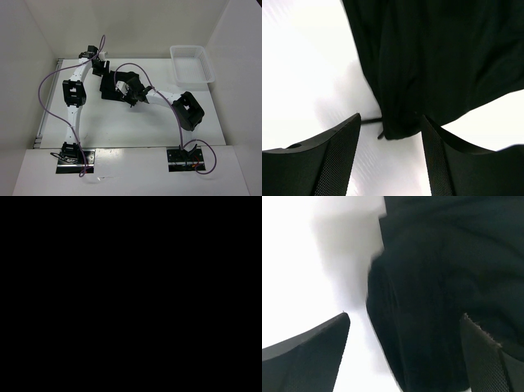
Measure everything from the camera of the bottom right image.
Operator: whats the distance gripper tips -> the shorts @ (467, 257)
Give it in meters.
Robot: 0.096 m.
